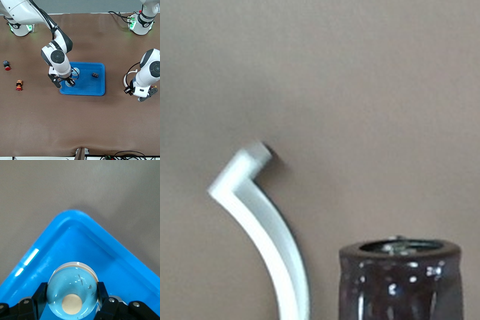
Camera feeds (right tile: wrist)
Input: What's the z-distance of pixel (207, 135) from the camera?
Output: 29.5 centimeters
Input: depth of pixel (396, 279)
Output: 12.7 centimeters
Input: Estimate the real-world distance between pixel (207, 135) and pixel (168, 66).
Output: 3.6 centimeters
